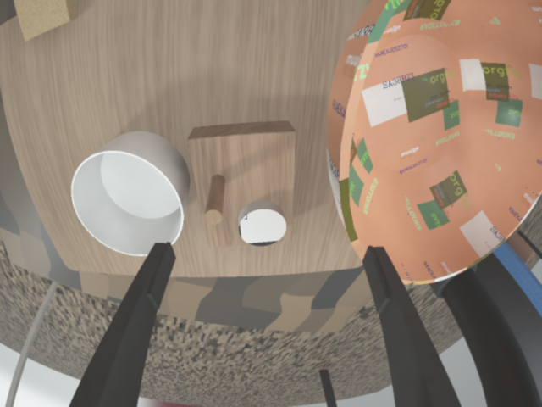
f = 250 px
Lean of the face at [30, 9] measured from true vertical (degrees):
70 deg
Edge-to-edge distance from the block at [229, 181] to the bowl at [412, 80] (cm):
2cm
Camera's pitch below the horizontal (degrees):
56 deg
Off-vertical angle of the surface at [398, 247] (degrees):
17 deg
